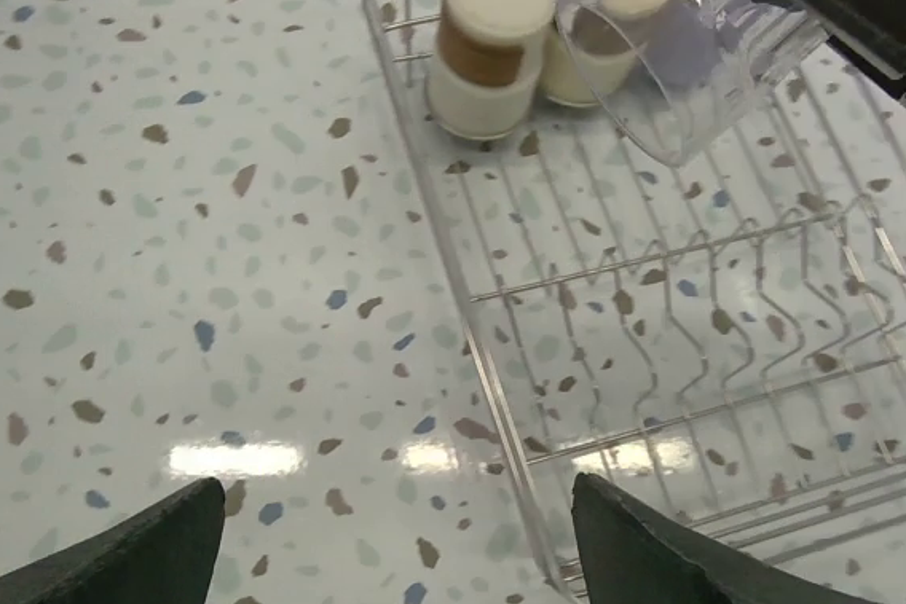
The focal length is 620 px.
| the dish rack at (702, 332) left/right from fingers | right: 7.8 in |
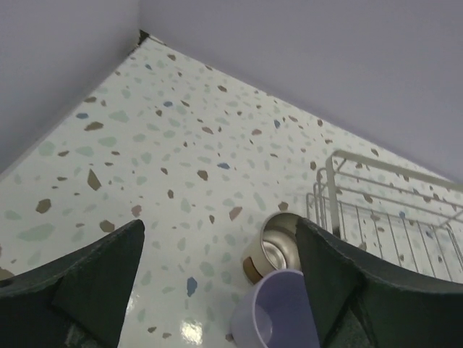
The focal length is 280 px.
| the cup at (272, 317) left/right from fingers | right: 2.0 in |
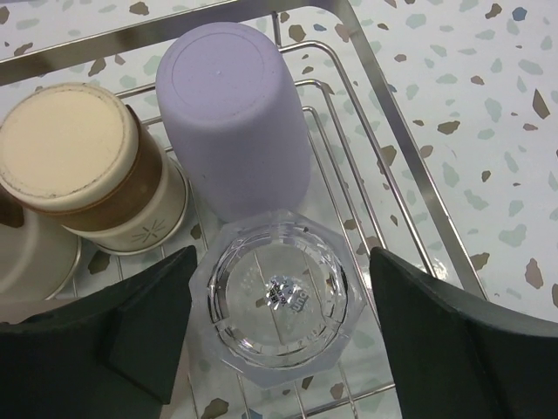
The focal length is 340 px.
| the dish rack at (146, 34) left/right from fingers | left: 2.8 in |
